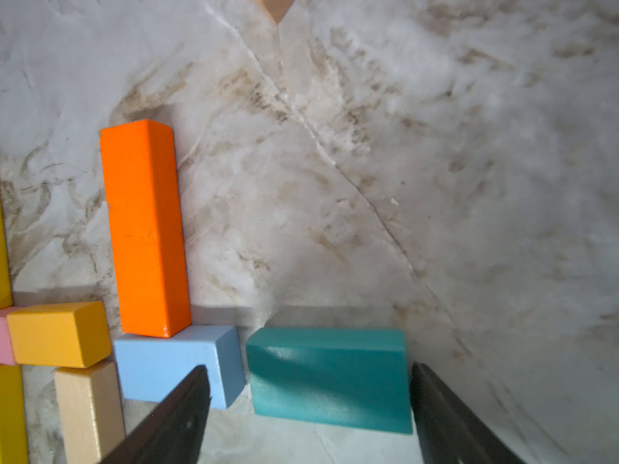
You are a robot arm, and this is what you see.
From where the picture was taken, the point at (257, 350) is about 10.0 cm away.
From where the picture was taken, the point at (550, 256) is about 8.1 cm away.
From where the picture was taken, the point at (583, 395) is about 8.2 cm away.
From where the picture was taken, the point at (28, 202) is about 16.0 cm away.
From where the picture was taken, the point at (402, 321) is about 9.8 cm away.
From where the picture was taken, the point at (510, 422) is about 9.0 cm away.
